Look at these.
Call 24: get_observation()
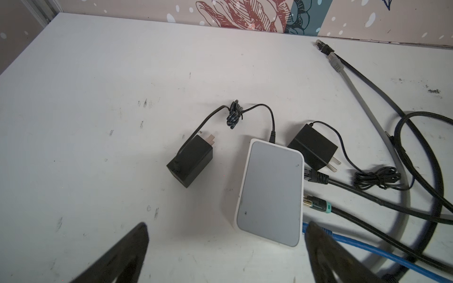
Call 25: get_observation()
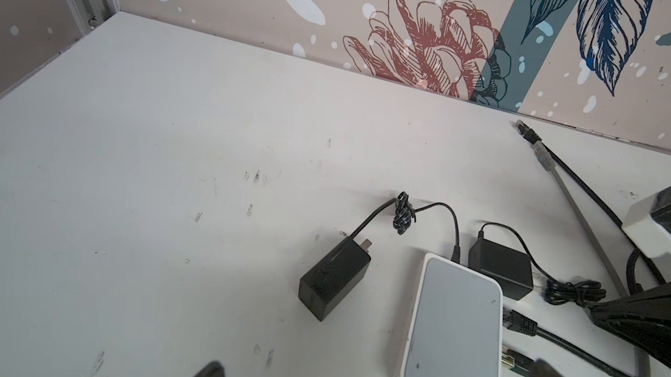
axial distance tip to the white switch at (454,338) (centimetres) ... 9.6
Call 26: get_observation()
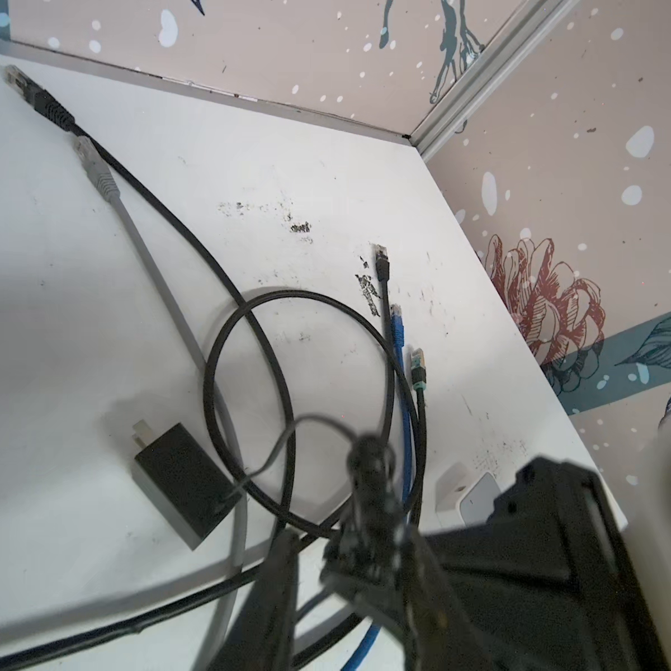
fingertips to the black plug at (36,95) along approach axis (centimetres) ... 23.0
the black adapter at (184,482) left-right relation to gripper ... left
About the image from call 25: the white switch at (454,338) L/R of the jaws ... right
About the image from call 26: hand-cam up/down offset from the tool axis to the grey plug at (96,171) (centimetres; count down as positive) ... -6.1
